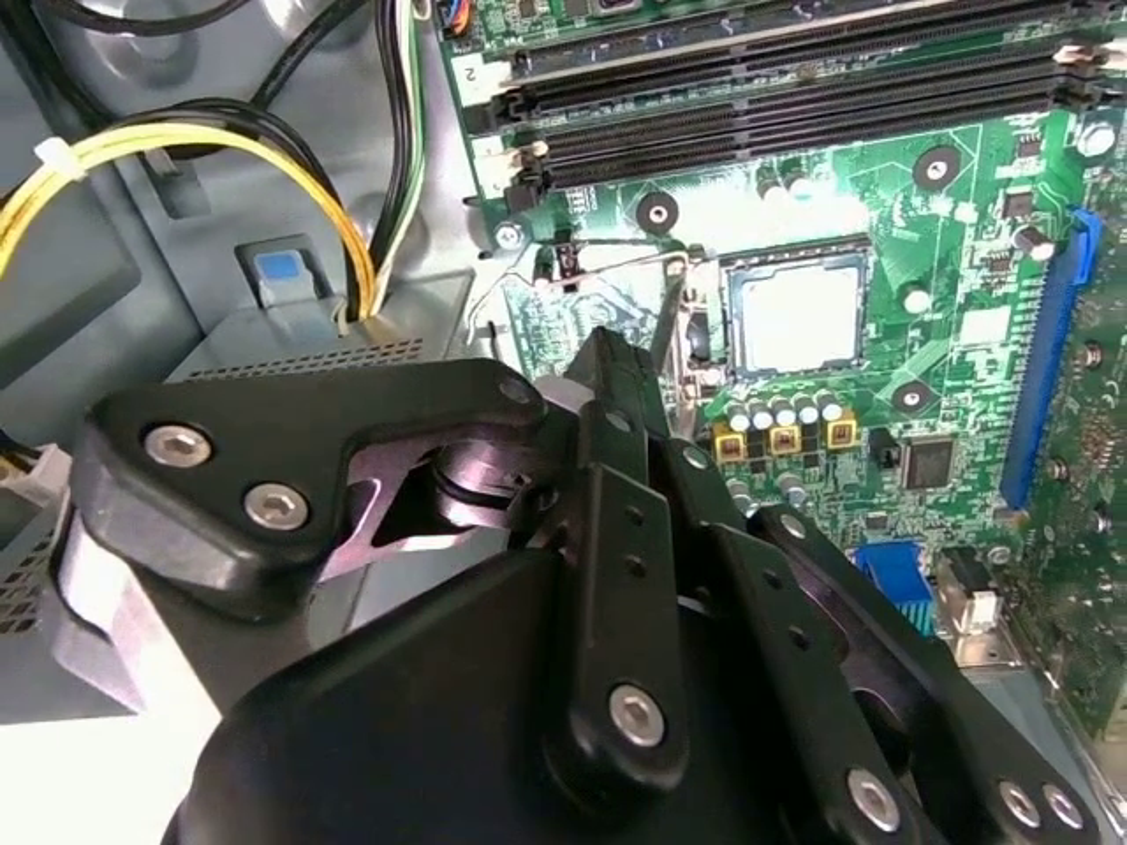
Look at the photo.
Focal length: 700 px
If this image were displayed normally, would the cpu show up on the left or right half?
right
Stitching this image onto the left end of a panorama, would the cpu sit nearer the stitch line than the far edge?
yes
